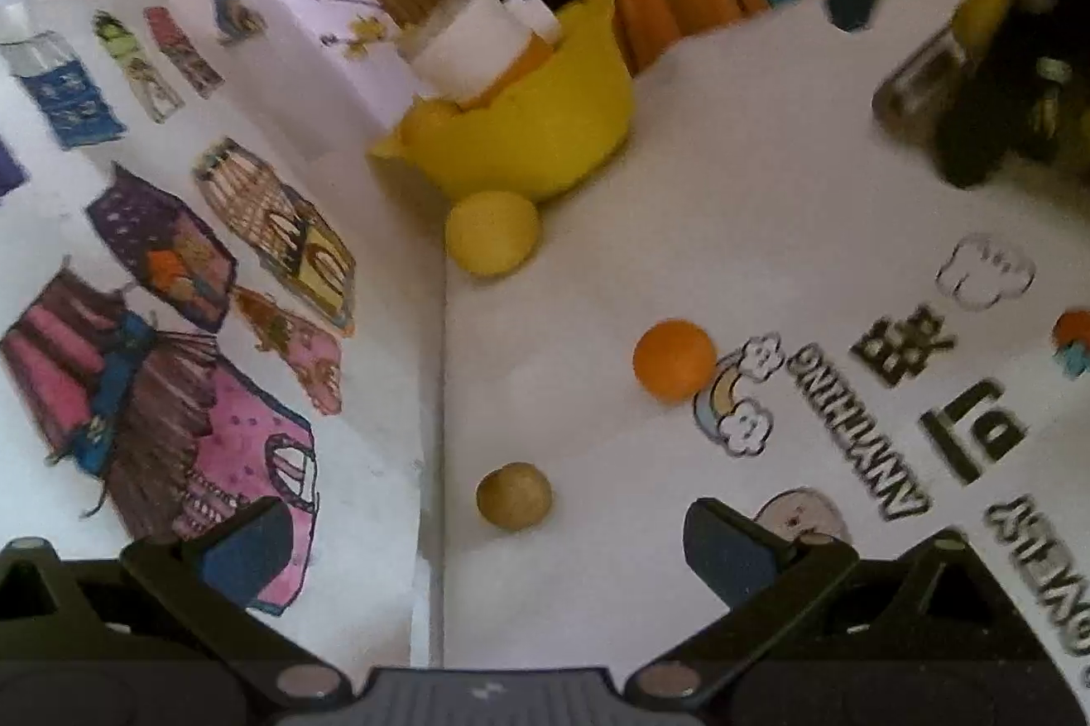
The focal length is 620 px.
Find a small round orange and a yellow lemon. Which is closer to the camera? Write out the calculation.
Small round orange: pixel (674, 360), depth: about 22.8 cm
Yellow lemon: pixel (492, 233), depth: about 37.9 cm
Comparison: 22.8 < 37.9
Closer: small round orange
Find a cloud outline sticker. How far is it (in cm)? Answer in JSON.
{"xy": [984, 270], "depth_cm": 17.9}
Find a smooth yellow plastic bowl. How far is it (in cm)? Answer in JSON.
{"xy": [548, 128], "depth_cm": 38.0}
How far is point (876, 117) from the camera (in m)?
0.263
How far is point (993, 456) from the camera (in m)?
0.139
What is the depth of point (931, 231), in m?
0.209
